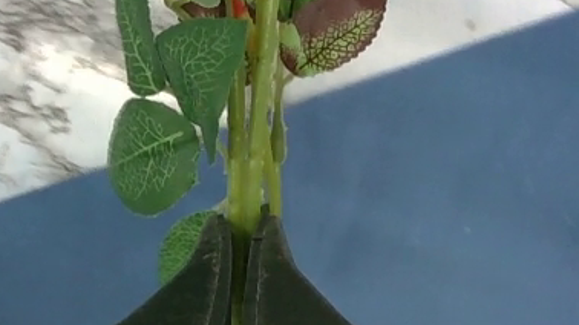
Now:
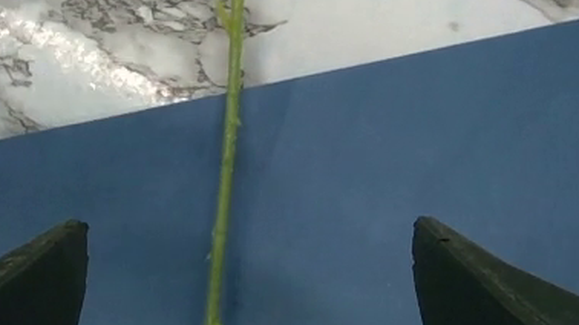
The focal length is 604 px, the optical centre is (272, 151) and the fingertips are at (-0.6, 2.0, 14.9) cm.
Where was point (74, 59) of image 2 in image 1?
[106, 101]
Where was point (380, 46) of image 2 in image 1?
[397, 54]
